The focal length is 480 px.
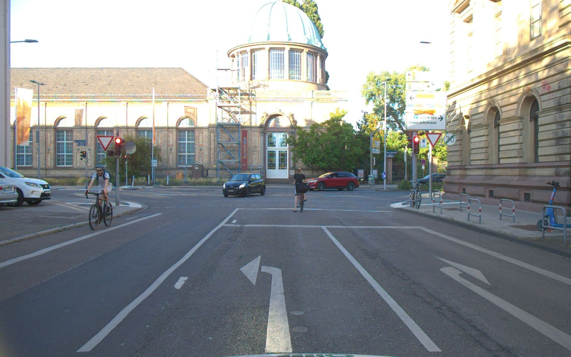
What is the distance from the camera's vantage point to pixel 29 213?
17.3m

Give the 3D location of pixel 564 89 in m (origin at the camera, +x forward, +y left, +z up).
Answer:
(16.58, -9.46, 2.83)

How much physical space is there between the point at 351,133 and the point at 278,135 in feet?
32.2

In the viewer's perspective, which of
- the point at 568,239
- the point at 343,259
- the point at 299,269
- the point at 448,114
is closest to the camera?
the point at 299,269

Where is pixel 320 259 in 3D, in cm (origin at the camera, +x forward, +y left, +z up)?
(872, -54, -145)

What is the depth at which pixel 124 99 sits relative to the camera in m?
57.5

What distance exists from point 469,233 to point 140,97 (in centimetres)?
5146

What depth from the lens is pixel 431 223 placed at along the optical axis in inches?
609

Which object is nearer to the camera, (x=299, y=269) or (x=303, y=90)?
(x=299, y=269)

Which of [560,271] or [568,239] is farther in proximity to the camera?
[568,239]

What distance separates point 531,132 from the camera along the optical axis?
19.4 metres

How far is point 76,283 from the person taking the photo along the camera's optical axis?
683 cm

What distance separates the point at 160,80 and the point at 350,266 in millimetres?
58247

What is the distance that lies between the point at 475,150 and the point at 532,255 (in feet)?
50.3

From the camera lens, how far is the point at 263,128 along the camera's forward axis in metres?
56.5

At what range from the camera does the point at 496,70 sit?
21.0 metres

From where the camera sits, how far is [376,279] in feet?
23.5

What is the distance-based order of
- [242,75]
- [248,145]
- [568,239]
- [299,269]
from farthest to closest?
[242,75], [248,145], [568,239], [299,269]

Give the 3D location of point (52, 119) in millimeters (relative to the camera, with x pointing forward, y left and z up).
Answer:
(57715, 28565, 6481)

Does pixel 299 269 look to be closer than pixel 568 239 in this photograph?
Yes

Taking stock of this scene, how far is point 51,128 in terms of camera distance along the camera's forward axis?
5796cm

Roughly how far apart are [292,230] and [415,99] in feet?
42.0

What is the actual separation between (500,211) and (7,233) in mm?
16130
